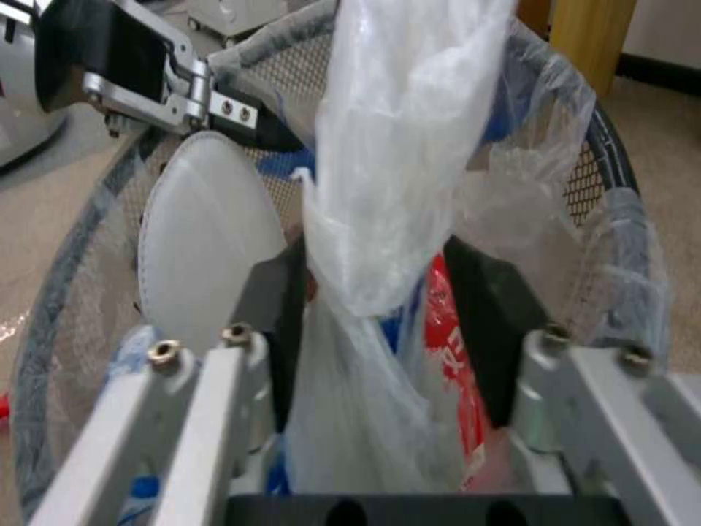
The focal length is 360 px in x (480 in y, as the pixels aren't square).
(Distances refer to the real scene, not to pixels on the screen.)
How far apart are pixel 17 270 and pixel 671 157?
1.508 m

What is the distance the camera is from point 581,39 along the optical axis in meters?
0.837

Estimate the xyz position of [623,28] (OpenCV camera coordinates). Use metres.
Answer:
(0.727, -0.475, 0.960)

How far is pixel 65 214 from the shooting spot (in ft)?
3.021

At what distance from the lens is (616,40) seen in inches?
37.88

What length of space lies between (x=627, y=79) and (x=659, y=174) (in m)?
0.431

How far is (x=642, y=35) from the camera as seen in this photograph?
1039 millimetres

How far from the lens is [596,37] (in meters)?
0.881

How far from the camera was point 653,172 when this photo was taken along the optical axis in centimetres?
80.3

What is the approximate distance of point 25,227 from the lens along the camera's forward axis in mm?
913

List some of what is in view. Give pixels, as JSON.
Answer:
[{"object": "red wrapper", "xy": [450, 343]}]

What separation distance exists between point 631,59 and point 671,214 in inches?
22.14

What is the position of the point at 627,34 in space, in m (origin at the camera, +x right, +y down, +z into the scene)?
(0.815, -0.511, 1.060)

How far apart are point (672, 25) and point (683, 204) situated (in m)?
0.522

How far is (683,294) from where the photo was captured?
590mm
